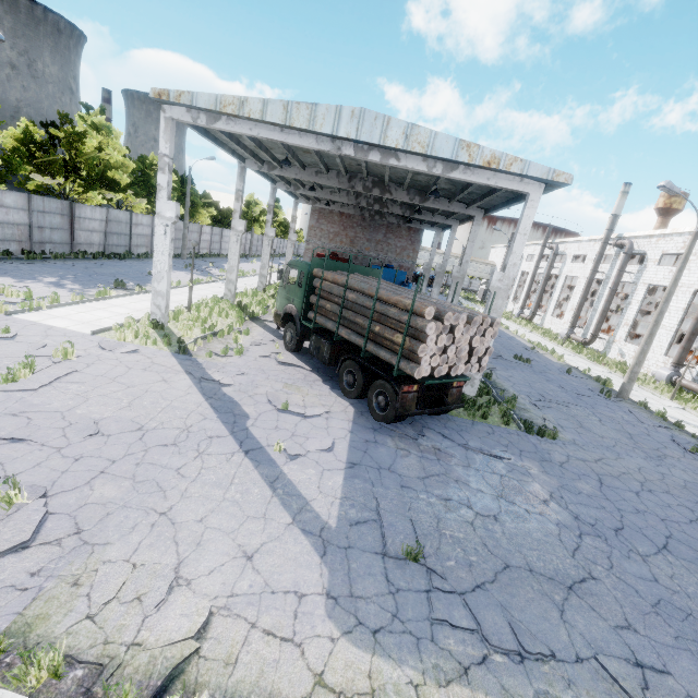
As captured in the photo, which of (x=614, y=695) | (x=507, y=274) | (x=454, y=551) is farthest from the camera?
(x=507, y=274)

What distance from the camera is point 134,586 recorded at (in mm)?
4336

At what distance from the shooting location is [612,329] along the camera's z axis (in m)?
36.8

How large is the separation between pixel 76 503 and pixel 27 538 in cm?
79

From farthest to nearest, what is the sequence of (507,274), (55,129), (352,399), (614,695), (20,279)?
(55,129) → (20,279) → (507,274) → (352,399) → (614,695)

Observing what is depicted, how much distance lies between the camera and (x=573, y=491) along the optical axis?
8.66 meters

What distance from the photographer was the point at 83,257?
25375 millimetres

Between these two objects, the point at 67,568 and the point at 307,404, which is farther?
the point at 307,404

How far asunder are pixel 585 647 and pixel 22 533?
7812 millimetres

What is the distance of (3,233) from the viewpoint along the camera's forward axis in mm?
20219

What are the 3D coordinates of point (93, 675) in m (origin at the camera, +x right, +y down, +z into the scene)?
(-2.55, 3.26, 3.49)

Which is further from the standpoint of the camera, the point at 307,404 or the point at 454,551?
the point at 307,404

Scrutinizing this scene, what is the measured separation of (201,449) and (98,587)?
3.08 metres

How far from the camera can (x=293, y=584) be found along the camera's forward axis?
4844 millimetres

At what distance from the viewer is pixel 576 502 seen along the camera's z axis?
27.0 ft

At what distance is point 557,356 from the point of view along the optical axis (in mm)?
25422

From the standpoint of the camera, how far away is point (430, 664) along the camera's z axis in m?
4.22

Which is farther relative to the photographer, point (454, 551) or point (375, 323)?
point (375, 323)

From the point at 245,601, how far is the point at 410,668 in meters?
2.15

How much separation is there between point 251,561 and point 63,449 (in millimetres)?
4238

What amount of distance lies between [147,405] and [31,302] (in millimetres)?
8575

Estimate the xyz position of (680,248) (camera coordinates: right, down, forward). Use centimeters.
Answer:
(2580, -786, 2720)

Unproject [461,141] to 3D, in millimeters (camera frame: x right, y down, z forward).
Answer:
(3669, -6753, 11344)
